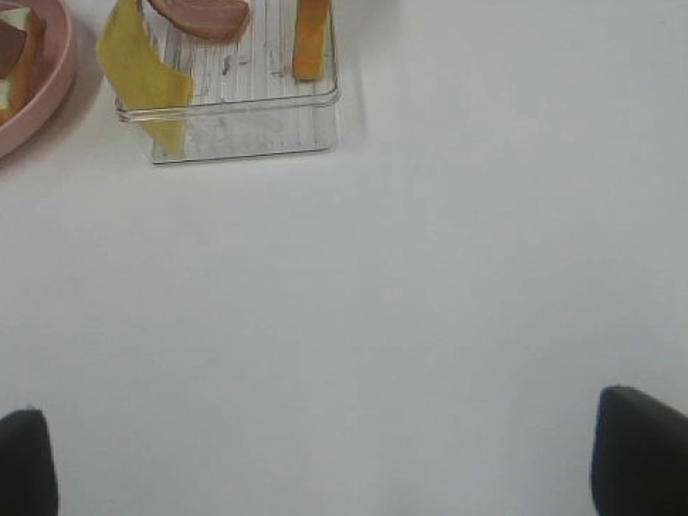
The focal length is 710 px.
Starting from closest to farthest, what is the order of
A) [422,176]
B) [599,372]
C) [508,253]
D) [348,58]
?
1. [599,372]
2. [508,253]
3. [422,176]
4. [348,58]

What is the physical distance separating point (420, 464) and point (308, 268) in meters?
0.123

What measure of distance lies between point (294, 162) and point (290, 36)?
0.123 meters

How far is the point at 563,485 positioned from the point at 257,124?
25.4 centimetres

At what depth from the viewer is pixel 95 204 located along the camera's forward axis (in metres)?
0.427

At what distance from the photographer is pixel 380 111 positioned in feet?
1.520

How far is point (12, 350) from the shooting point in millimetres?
370

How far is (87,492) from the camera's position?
325 mm

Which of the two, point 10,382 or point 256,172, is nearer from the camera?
point 10,382

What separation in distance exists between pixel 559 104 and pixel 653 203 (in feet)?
0.299

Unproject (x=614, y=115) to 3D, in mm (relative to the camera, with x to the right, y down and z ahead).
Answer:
(167, -88, 450)

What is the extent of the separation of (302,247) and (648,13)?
0.993ft

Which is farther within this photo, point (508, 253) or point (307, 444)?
point (508, 253)

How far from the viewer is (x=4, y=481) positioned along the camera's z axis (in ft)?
0.327

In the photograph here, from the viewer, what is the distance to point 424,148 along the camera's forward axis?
0.442m

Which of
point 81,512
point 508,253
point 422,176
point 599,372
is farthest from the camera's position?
point 422,176

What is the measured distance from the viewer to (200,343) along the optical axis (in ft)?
1.206

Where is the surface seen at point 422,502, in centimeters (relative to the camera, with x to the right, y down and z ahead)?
(3.4, 10.9, 31.7)

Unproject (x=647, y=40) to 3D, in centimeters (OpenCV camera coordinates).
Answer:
(20.3, -14.6, 49.0)

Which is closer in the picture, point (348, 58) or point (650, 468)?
point (650, 468)

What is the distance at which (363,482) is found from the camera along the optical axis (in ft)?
1.060

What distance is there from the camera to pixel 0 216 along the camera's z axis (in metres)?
0.425

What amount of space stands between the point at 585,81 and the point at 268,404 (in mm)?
295
